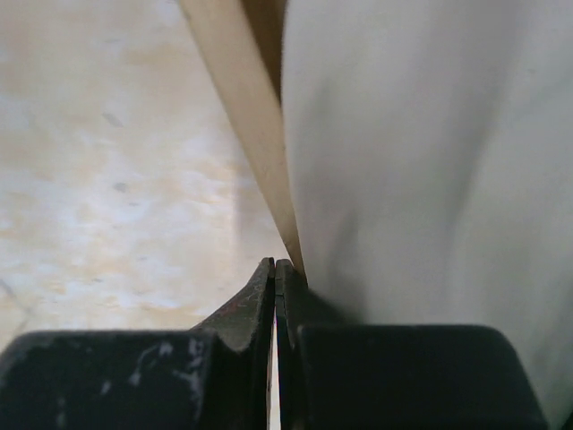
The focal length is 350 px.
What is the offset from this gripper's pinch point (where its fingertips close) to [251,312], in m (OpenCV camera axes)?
(-0.005, 0.004, -0.059)

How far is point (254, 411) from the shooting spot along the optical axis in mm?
64

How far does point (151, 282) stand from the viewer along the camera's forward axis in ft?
0.612

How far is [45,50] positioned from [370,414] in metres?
0.182

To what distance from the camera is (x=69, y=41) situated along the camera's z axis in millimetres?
146

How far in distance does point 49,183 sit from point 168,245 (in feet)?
0.206

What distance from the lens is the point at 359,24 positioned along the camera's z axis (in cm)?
14.4

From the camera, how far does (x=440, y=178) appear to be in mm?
172

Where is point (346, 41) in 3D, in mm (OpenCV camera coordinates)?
(25, -74, 147)

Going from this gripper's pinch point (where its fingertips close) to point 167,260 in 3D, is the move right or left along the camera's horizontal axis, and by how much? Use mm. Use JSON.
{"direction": "left", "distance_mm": 58}

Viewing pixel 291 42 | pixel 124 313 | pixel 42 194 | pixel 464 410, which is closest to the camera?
pixel 464 410

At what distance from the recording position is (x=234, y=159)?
0.543 ft

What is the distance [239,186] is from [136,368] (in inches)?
5.58

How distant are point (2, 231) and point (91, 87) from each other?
0.089 metres

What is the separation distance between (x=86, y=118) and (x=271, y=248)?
10.6cm

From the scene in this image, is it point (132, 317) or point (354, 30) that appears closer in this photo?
point (354, 30)

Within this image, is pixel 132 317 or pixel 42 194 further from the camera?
pixel 132 317

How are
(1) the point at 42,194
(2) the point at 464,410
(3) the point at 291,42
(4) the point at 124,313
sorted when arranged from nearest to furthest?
(2) the point at 464,410 → (3) the point at 291,42 → (1) the point at 42,194 → (4) the point at 124,313

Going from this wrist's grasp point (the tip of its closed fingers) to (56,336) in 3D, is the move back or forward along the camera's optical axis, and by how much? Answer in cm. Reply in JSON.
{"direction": "back", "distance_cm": 11.5}

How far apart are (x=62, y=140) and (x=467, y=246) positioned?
0.670 feet

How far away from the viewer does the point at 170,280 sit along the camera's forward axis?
0.187 metres

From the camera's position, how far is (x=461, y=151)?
169 millimetres

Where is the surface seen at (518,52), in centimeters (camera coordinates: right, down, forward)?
(10.2, -7.3, 15.2)

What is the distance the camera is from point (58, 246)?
178 millimetres

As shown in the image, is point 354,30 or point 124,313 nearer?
point 354,30

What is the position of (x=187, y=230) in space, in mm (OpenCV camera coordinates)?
(-50, 6, 177)

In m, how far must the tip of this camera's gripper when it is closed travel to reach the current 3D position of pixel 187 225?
0.056
